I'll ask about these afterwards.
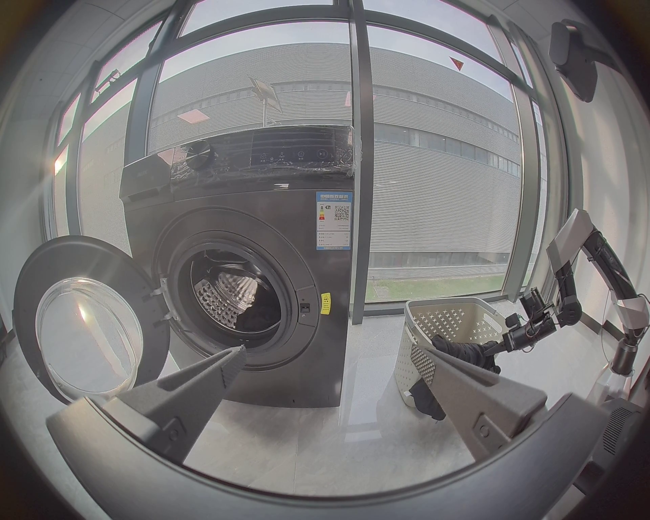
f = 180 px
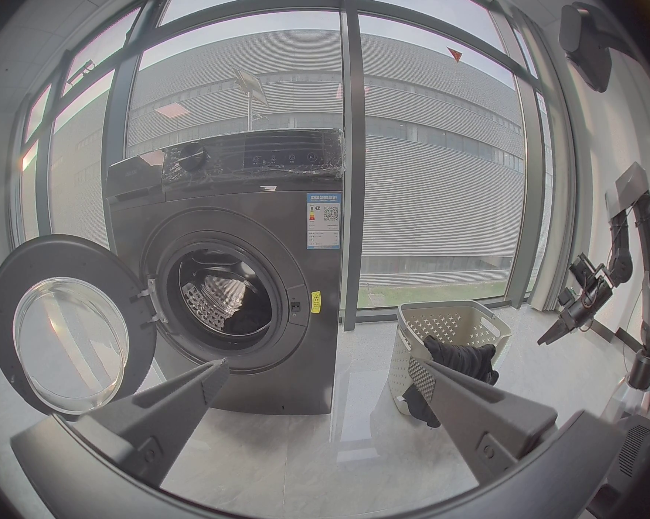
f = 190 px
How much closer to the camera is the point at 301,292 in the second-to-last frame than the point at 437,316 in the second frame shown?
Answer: 31.3 cm
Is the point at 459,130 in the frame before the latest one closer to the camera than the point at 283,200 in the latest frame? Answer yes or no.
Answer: No
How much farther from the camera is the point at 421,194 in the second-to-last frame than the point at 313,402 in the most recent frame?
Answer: 38.4 cm
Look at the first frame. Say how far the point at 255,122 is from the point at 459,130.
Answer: 121.9 cm
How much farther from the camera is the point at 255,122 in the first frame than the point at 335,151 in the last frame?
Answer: 43.6 cm
